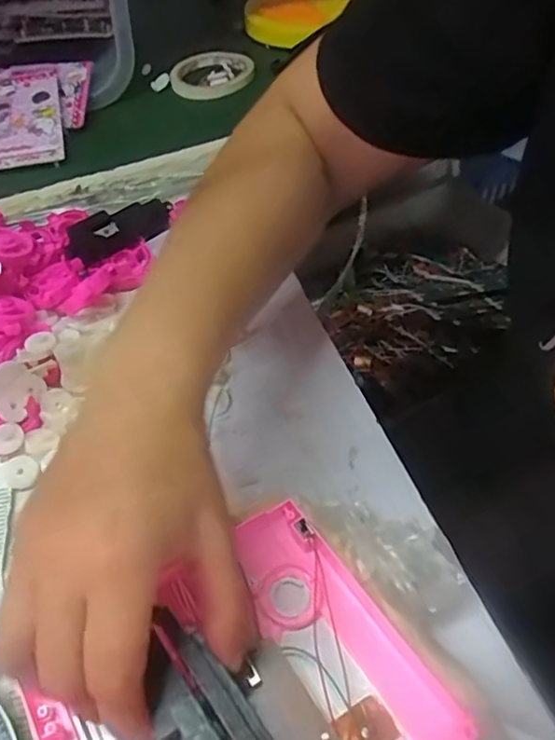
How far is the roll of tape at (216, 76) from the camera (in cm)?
73.4
